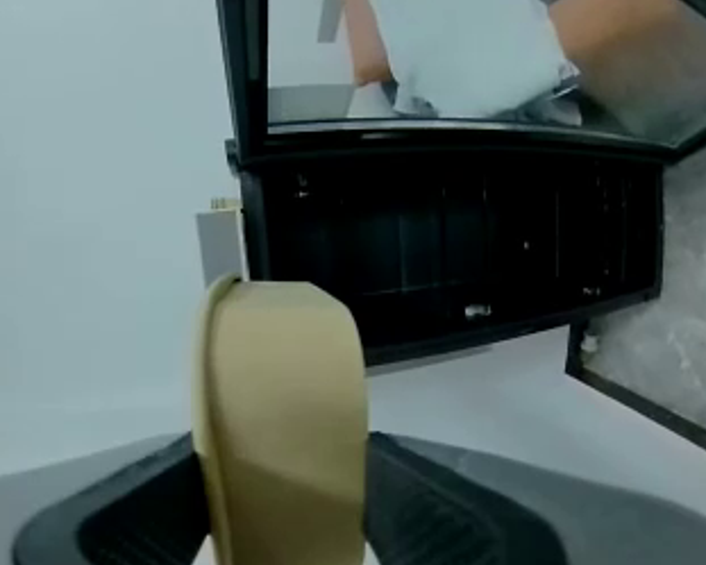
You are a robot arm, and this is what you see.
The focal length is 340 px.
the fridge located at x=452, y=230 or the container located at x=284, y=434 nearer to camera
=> The container.
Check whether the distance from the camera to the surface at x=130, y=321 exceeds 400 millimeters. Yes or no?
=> Yes.
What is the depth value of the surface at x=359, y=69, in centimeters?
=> Around 75.3 centimeters.
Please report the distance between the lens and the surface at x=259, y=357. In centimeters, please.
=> Around 9.1 centimeters.
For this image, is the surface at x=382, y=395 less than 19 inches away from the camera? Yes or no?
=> No.
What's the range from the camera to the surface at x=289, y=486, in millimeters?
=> Around 85 millimeters.
